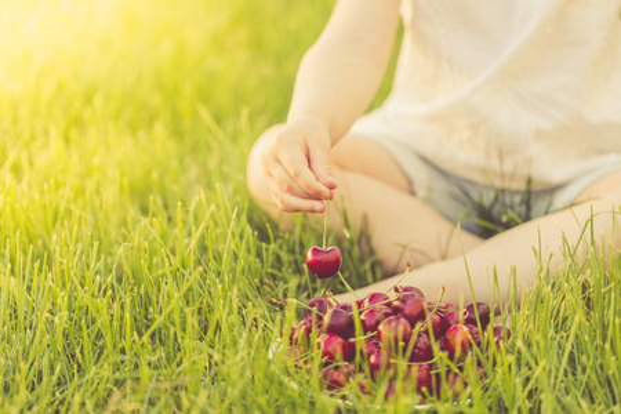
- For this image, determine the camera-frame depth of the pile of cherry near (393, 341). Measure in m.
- Somewhere near 0.737 m.
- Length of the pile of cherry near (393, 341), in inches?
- Around 5.9 in long.
